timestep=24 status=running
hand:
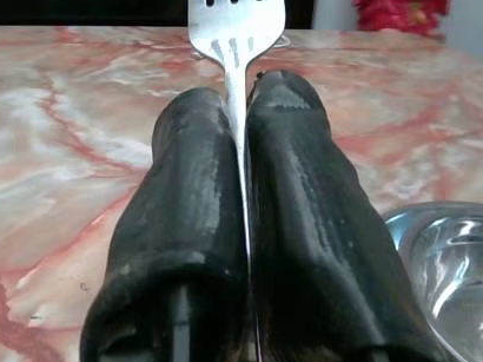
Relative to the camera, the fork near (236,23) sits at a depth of 10.9cm.
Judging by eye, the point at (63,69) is 63.5cm from the camera.
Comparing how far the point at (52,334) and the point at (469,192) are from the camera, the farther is the point at (469,192).
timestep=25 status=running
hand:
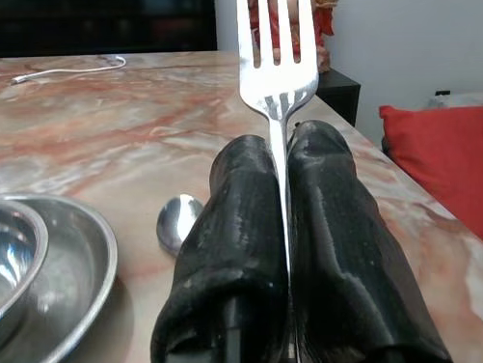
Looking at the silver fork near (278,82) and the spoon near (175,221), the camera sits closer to the silver fork.
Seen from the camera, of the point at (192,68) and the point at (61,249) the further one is the point at (192,68).
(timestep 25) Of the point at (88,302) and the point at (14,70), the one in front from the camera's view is the point at (88,302).
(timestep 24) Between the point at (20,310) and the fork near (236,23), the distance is 23.1cm.
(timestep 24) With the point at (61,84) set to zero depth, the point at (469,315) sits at -30.4cm.
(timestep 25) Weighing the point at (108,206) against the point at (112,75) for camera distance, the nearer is the point at (108,206).
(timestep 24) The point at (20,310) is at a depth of 26.9cm.
